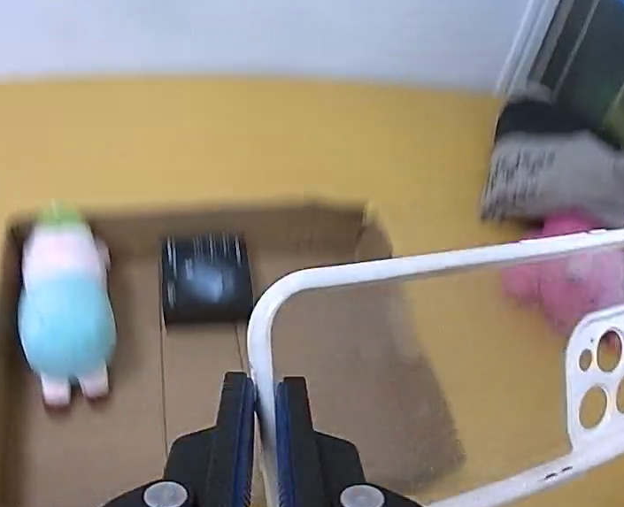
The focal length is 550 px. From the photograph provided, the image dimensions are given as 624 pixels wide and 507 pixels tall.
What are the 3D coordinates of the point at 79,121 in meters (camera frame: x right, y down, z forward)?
(-0.371, -0.212, 0.796)

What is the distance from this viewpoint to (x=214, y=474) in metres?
0.081

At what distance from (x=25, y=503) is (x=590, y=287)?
490 millimetres

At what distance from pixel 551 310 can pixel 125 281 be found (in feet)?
1.760

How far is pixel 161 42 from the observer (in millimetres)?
879

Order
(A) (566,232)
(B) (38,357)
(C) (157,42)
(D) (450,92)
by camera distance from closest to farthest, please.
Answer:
1. (B) (38,357)
2. (A) (566,232)
3. (C) (157,42)
4. (D) (450,92)

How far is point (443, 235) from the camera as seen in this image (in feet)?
2.557

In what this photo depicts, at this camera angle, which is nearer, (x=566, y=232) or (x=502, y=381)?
(x=502, y=381)

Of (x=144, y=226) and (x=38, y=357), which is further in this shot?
(x=144, y=226)

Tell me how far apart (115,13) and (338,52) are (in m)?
0.419

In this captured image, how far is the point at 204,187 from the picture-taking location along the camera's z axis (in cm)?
75.0

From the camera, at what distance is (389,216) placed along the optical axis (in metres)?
0.782

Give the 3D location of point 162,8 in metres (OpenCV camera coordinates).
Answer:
(-0.248, -0.417, 0.829)

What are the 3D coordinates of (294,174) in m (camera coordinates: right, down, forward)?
(-0.026, -0.117, 0.803)

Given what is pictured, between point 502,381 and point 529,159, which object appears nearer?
point 502,381

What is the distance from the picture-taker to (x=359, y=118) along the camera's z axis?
0.943 metres

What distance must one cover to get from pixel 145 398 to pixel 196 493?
0.479 meters

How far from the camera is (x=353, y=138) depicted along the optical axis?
89.8 cm

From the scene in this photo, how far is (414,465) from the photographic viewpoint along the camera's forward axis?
0.140 meters

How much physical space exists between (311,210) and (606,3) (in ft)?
2.615

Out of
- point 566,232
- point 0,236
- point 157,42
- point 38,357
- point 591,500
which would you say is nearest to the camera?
point 38,357

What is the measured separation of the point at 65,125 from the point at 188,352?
463 mm

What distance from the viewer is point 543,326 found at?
0.159 metres
